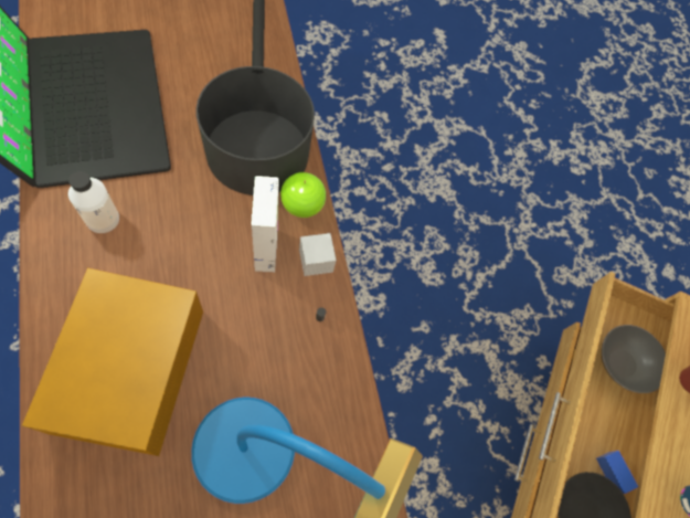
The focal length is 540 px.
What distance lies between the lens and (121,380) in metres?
0.73

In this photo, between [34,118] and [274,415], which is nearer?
[274,415]

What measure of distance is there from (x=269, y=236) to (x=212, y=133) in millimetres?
331

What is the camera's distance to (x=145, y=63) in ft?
3.50

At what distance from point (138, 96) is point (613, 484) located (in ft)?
4.17

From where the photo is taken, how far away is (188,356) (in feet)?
2.74

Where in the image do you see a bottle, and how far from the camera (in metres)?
(93, 202), 0.843 metres

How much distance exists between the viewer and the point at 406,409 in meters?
1.62

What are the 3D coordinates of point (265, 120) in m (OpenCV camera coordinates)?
(-0.155, -0.268, 1.056)

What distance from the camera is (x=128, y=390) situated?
72.6 cm

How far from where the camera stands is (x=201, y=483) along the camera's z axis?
760 millimetres

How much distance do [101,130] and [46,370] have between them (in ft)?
1.54

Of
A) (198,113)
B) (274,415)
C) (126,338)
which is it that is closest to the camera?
(126,338)

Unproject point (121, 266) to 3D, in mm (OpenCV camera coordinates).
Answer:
(-374, 14, 898)

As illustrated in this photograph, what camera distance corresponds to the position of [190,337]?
82.3 cm

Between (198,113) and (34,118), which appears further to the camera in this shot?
(34,118)

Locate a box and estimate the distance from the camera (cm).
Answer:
(117, 363), 73.9 cm

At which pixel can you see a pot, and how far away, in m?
[255,118], 1.055 m

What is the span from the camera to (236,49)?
112.8 cm

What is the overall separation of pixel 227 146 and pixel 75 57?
347 mm
